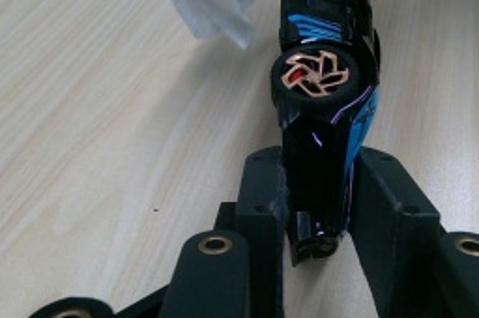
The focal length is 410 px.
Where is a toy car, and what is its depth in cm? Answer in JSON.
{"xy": [322, 105], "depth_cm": 8.0}
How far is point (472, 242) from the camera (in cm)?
7.1
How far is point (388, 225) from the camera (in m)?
0.075
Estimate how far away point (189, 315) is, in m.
0.054
